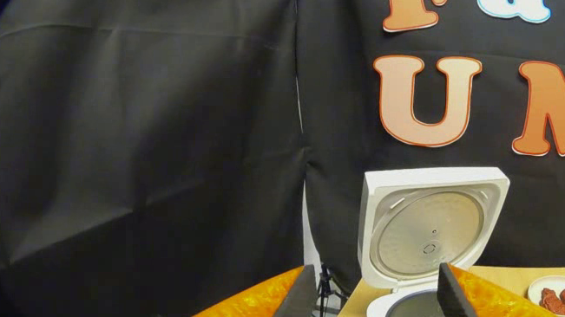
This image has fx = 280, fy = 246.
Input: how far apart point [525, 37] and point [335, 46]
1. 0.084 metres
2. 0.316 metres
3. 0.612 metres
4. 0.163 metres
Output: 3.
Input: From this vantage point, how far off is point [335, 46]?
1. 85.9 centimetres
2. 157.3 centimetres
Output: 1.
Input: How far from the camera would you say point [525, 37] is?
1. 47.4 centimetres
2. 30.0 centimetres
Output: 1.
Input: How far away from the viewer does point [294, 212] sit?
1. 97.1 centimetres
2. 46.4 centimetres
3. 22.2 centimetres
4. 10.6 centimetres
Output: 1.
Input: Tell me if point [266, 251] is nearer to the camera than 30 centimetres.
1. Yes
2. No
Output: 2.
